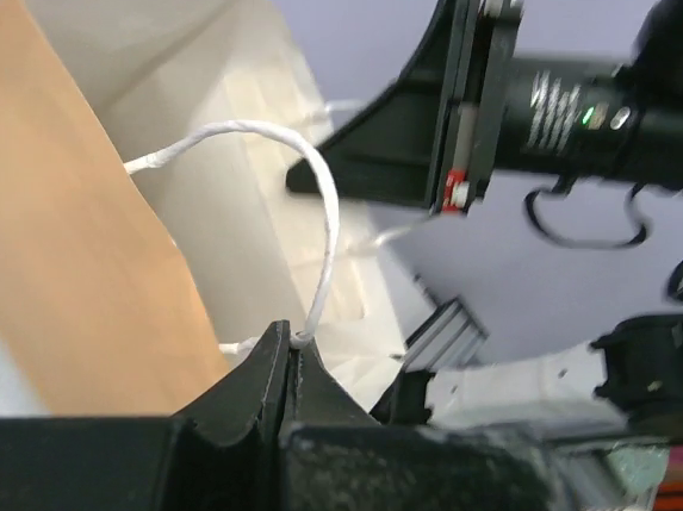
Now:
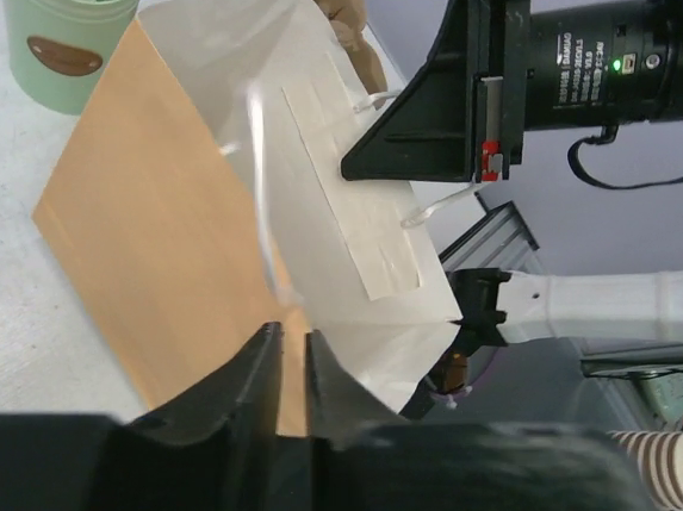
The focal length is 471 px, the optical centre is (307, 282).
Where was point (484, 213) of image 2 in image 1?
[435, 308]
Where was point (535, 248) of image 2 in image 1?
[485, 337]
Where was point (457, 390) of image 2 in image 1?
hidden
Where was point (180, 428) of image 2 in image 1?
on the gripper
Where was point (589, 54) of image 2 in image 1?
moved
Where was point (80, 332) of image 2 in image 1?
hidden
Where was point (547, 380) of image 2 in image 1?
hidden
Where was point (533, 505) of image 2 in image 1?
on the gripper
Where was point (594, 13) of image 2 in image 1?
moved
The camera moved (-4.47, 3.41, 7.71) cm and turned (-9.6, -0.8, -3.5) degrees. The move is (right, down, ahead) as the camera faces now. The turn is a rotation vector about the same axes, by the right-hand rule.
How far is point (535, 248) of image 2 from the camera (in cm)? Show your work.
In image 1: (485, 337)
Lens distortion: small
With the camera's turn undone = (485, 337) rotated by (9.6, 0.8, 3.5) degrees = (490, 269)
Shift in x = 490 − 535 = -45 px
Pixels from centre = 490 − 307 = 183 px
Depth = (focal length × move right − pixels from centre × move ahead) ÷ shift = (471 × (-4.47) − 183 × 7.71) ÷ (-45) = (-2105.37 − 1410.93) ÷ (-45) = -3516.3 ÷ (-45) = 78.1 cm
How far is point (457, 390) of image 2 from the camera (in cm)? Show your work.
In image 1: hidden, so can't triangulate
Depth ≈ 62.7 cm
